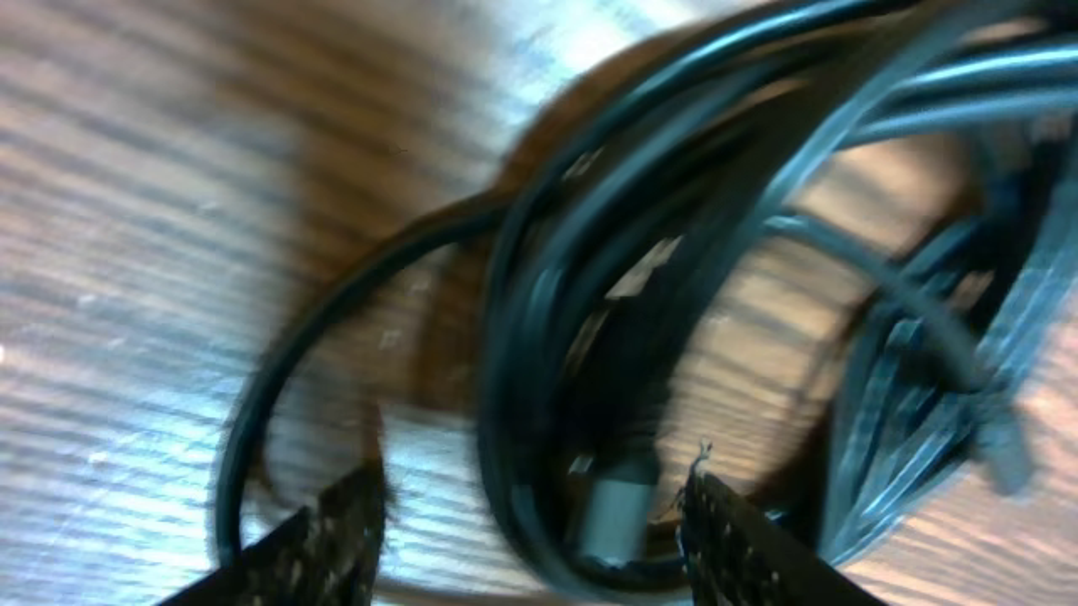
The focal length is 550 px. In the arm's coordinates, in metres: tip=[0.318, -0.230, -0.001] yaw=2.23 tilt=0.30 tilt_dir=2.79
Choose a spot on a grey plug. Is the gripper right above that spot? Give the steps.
Grey plug: pixel (608, 504)
Spot straight below the gripper: (535, 497)
Offset right in the picture: about 0.010 m
Offset up in the picture: about 0.001 m
Picture right, in the arm's axes = (cos(yaw), sin(yaw)) = (cos(2.23), sin(2.23)) = (-0.612, 0.790)
Picture up, in the arm's axes = (-sin(yaw), cos(yaw)) = (-0.790, -0.612)
Move = offset right * picture right + offset up * picture up = 0.010 * (-0.612, 0.790) + 0.001 * (-0.790, -0.612) = (-0.007, 0.007) m
Target = tip + move = (0.318, -0.230) + (-0.007, 0.007) = (0.311, -0.223) m
Distance to move = sqrt((-0.007)^2 + 0.007^2) = 0.010 m
Lined up (within 0.02 m)? 0.010 < 0.02, so yes
